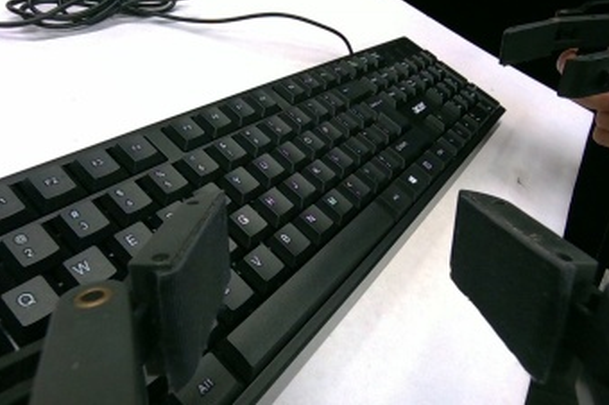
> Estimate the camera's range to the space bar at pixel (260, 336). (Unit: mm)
The camera is 144 mm from the space bar at pixel (260, 336).
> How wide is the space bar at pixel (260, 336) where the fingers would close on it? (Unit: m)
That'd be about 0.017 m.
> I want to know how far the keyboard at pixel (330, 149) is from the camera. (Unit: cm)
23.5 cm, roughly.
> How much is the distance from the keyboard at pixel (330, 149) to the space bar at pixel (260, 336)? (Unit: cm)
Approximately 12.4 cm.
